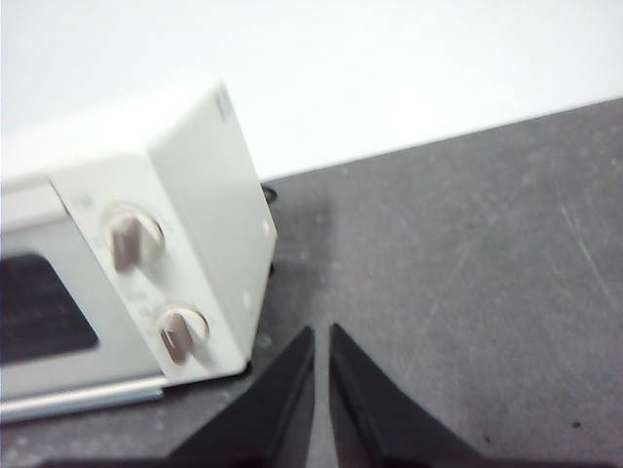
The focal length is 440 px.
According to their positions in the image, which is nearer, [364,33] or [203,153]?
[203,153]

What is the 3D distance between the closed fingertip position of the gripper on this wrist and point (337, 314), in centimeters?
28.1

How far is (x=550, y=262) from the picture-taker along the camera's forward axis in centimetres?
38.8

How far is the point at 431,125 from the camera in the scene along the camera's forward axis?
707mm

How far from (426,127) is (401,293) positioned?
39.3cm

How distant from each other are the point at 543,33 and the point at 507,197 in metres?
0.301

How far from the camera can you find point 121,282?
0.950ft

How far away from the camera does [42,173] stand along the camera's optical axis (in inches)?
10.02

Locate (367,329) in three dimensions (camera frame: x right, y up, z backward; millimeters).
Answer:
(41, -82, -374)

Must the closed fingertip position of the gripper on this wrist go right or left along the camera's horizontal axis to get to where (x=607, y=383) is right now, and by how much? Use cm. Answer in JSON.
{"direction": "right", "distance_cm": 17.9}

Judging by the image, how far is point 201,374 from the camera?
328mm

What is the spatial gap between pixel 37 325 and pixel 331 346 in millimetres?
297

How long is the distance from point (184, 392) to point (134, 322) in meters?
0.091

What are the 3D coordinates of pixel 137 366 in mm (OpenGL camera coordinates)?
(-136, -100, -332)

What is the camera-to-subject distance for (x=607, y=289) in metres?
0.344

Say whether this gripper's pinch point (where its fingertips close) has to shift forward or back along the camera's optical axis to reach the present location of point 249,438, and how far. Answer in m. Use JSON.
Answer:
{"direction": "back", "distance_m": 0.053}

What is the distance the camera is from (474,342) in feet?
1.086

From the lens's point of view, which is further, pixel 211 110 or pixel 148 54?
pixel 148 54

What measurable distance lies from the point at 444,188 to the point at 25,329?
1.523ft

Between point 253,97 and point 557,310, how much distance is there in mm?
528

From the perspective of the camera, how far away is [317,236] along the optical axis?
1.770 feet

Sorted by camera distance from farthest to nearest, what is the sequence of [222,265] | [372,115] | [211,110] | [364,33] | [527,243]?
[372,115] → [364,33] → [527,243] → [211,110] → [222,265]

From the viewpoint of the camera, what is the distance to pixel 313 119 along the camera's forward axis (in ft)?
2.317

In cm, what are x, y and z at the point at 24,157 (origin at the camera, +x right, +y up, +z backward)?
(-19.5, 5.0, -29.1)

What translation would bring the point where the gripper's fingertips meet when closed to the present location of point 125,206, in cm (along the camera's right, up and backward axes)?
(-11.6, 4.5, -13.8)

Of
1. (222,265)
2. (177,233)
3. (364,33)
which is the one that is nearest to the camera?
(177,233)

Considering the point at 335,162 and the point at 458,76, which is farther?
the point at 335,162
